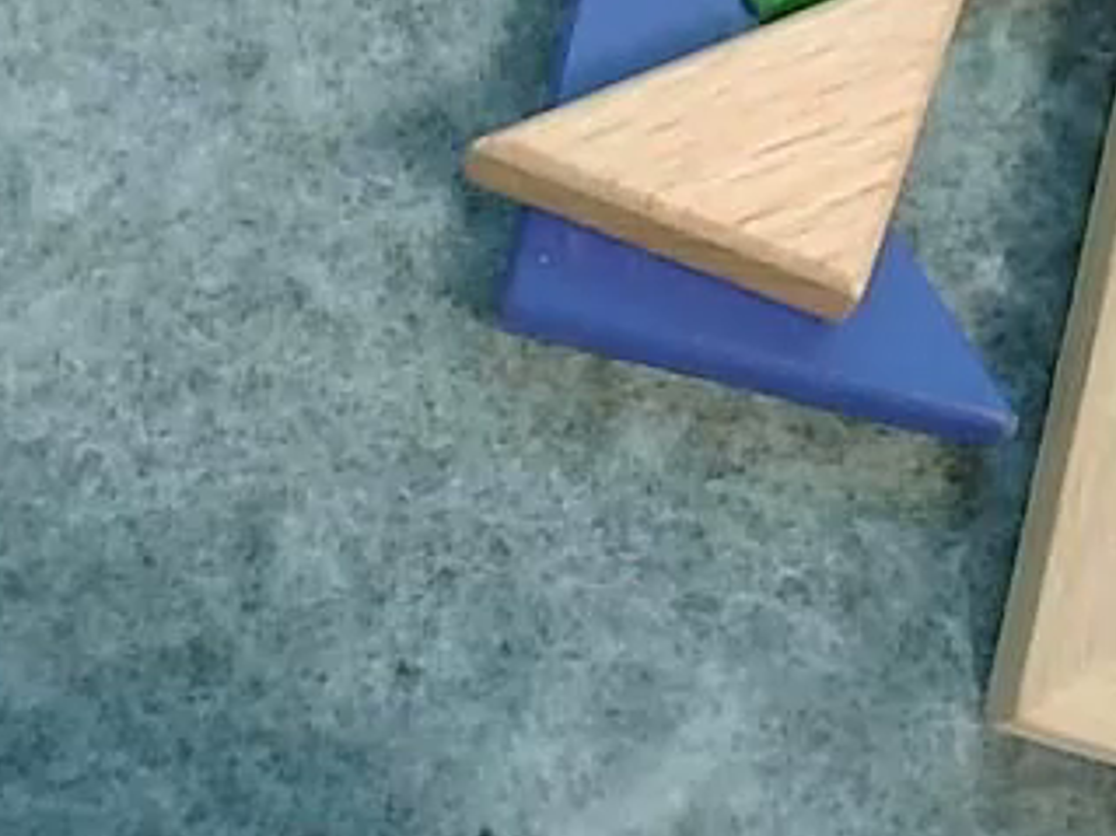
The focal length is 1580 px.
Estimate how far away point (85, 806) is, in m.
0.136
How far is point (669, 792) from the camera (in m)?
0.141
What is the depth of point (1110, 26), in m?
0.156
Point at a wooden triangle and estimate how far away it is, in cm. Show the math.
Position in the image: (750, 141)
Opposite edges: (713, 45), (819, 312)
Apparent size = √((819 − 713)² + (312 − 45)²) = 287 px
Actual size ≈ 2.4 cm
Distance = focal length × actual size ÷ apparent size = 1580 × 2.4 ÷ 287 = 13.2 cm
